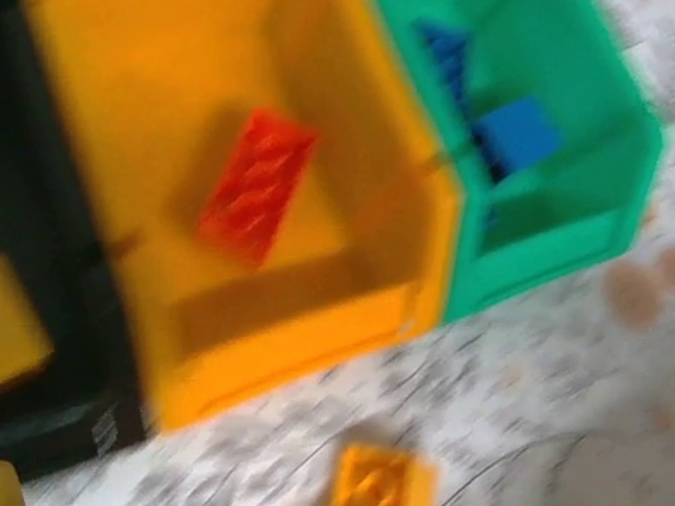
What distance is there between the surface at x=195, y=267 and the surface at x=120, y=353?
Approx. 3.2 inches.
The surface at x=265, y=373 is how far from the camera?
Approx. 9.6 inches.
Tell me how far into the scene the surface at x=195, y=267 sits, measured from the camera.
Approx. 11.0 inches.
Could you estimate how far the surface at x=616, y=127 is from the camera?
Approx. 12.1 inches.
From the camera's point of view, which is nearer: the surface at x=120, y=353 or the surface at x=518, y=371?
The surface at x=120, y=353.
